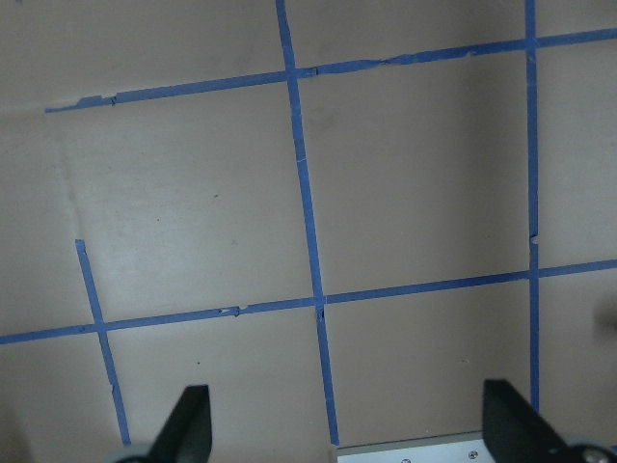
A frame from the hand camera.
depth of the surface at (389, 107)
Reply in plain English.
Estimated at 453 mm.
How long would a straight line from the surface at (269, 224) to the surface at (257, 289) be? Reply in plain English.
My estimate is 76 mm.
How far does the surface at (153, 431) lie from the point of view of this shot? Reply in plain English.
536 mm, roughly.
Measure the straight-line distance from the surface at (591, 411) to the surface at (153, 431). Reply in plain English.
Estimated: 525 mm.
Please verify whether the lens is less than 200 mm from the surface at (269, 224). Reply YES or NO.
NO.
